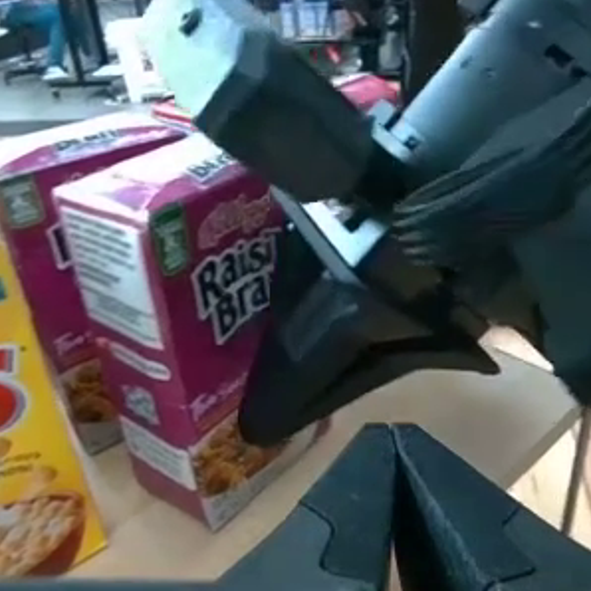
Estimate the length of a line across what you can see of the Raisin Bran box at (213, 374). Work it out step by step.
Actual span ~ 12.8 cm
Edge pixels: (154, 151), (247, 500)
Span in pixels = sqrt((247 - 154)**2 + (500 - 151)**2) = 361 px
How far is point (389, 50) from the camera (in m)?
1.634
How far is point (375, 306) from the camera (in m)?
0.159
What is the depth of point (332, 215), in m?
0.158
